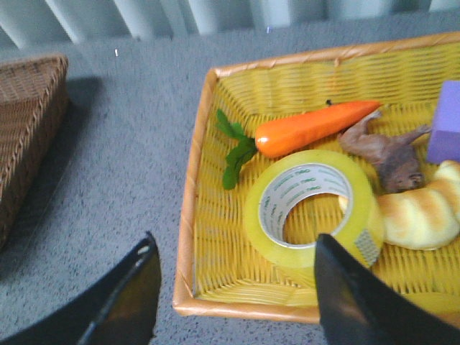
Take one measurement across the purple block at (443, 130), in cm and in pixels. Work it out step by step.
Real span: about 7.2 cm
Edges: (443, 83), (443, 160)
Span in pixels = 160 - 83 = 77 px
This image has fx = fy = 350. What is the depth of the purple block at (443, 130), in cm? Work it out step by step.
Depth = focal length * real span / span in pixels = 350 * 7.2 / 77 = 32.7 cm
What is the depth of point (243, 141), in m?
0.38
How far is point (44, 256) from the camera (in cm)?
40.9
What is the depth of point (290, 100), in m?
0.43
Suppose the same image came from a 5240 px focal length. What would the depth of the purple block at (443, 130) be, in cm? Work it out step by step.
Depth = focal length * real span / span in pixels = 5240 * 7.2 / 77 = 490.0 cm
